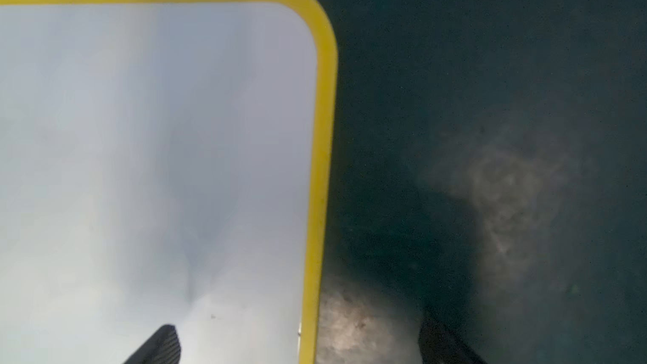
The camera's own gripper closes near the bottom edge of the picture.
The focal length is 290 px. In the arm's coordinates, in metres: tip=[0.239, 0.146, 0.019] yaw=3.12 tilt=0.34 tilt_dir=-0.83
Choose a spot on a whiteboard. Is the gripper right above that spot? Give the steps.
Whiteboard: pixel (110, 121)
Going straight down, the gripper lands at: (302, 315)
Error right in the picture ≈ -0.076 m
Error up in the picture ≈ 0.067 m
Picture right, in the arm's axes = (cos(yaw), sin(yaw)) = (cos(3.12), sin(3.12)) = (-1.000, 0.022)
Picture up, in the arm's axes = (-sin(yaw), cos(yaw)) = (-0.022, -1.000)
Move = error right × picture right + error up × picture up = -0.076 × (-1.000, 0.022) + 0.067 × (-0.022, -1.000) = (0.075, -0.069) m
Target = tip + move = (0.239, 0.146) + (0.075, -0.069) = (0.314, 0.077) m
Length of the move = √(0.075² + (-0.069)²) = 0.102 m
Lined up (within 0.02 m)? 0.102 ≥ 0.02, so no
